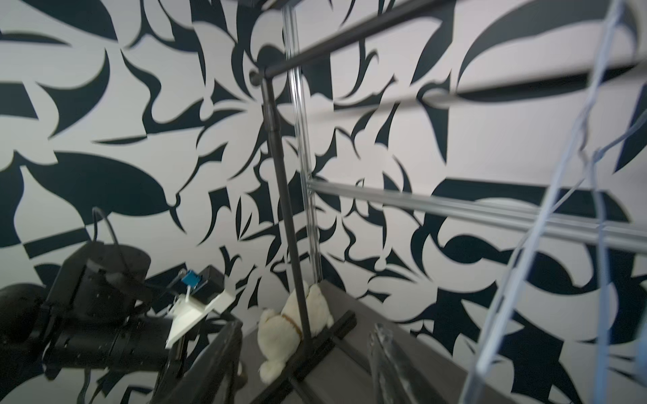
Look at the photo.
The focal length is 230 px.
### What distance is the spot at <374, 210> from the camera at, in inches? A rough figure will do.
approx. 27 inches

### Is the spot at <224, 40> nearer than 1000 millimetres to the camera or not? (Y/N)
Y

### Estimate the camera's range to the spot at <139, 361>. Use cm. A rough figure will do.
approx. 27 centimetres

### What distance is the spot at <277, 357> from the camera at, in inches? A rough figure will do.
approx. 25 inches

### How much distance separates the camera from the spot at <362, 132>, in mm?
approx. 641 millimetres

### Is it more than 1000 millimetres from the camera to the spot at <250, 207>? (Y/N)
N

